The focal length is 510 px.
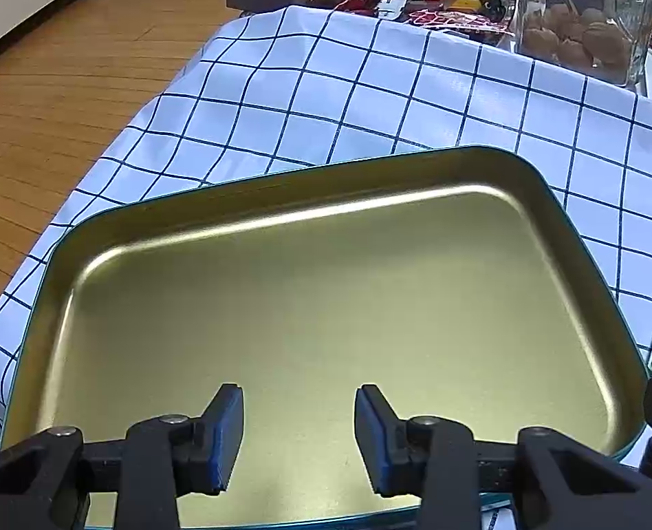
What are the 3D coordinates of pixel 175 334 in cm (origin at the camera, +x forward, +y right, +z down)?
(27.3, -8.3, 3.8)

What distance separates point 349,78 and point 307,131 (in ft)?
0.16

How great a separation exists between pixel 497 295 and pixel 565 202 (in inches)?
3.66

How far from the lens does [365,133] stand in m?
0.34

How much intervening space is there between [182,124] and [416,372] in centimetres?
25.8

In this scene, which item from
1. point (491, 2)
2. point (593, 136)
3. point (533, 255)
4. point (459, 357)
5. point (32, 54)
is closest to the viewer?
point (459, 357)

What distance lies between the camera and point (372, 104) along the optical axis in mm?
341

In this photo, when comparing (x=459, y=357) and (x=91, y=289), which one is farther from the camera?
(x=91, y=289)

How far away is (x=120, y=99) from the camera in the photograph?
1.05m

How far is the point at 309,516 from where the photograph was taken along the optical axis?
206 mm

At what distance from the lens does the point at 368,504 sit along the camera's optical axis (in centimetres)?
20.7

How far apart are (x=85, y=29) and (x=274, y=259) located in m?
1.52

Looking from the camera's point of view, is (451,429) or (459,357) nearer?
(451,429)

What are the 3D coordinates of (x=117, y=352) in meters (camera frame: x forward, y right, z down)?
(0.267, -0.116, 0.048)

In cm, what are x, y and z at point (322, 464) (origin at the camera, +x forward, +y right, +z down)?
(22.1, -0.1, 9.0)

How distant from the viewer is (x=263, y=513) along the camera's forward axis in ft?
0.68

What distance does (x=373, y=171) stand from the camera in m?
0.31

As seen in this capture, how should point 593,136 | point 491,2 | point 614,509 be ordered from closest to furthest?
point 614,509
point 593,136
point 491,2

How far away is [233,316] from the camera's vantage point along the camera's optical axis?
0.911 feet

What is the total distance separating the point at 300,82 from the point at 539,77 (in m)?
0.17

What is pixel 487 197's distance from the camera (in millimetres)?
314

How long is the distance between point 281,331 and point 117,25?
4.833ft
